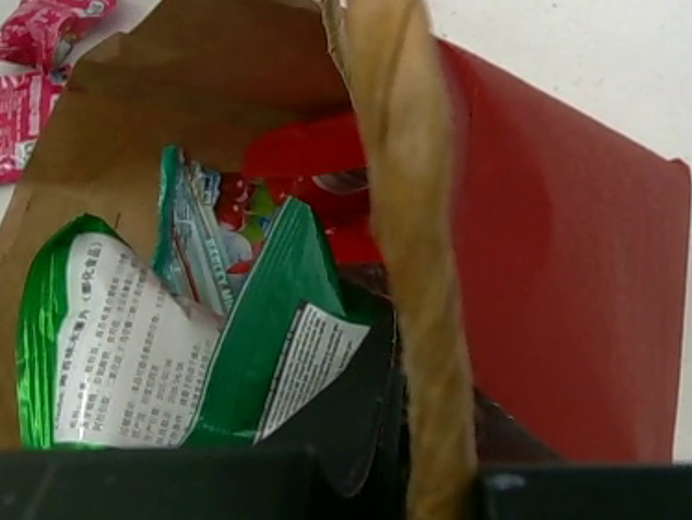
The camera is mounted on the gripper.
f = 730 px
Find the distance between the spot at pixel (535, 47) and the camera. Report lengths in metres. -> 0.471 metres
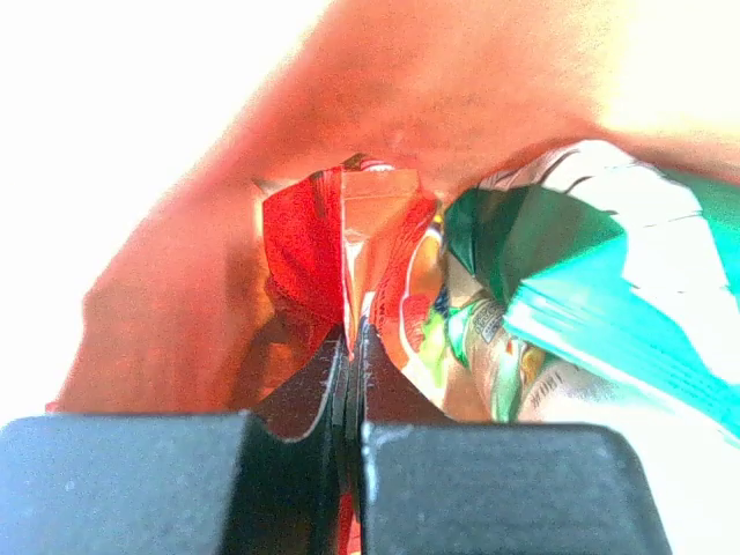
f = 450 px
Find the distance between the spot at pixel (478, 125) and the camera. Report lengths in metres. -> 0.180 metres
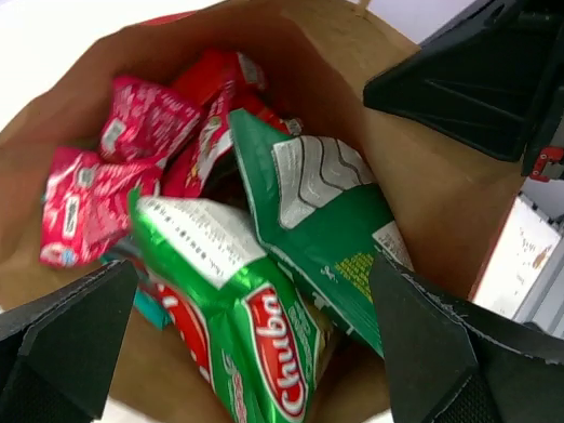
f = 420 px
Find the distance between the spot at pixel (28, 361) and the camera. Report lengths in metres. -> 0.084 metres
